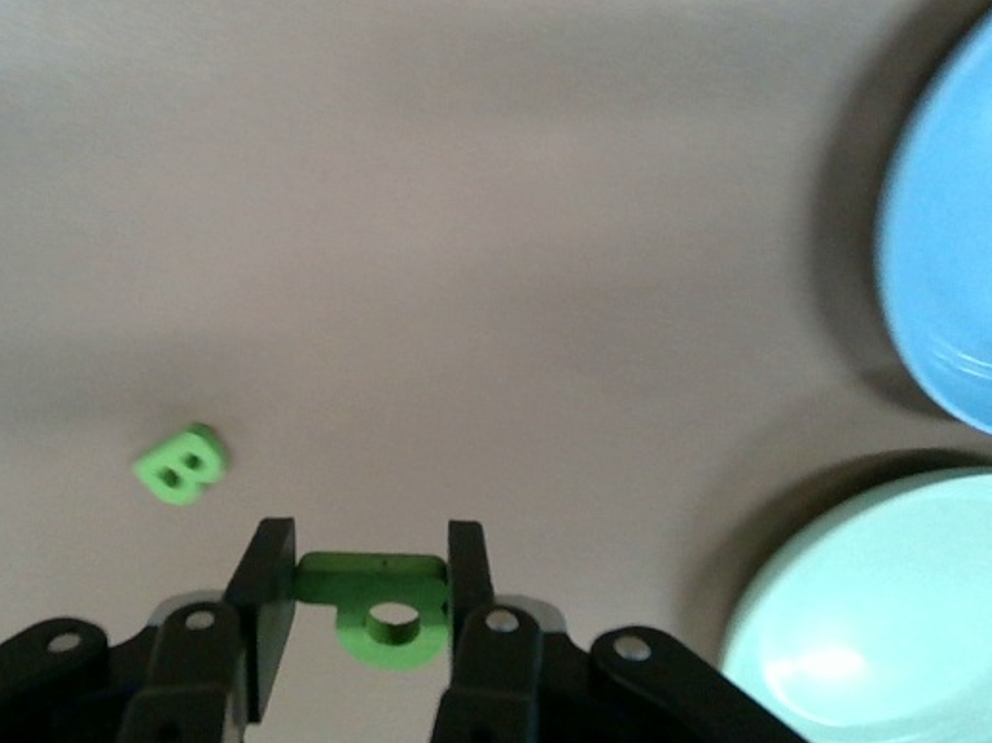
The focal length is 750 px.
Query: Teleop here, how wide is the green P-like letter @ [177, 468] so I can set the jaws (centimeters)?
Result: 3.3 centimeters
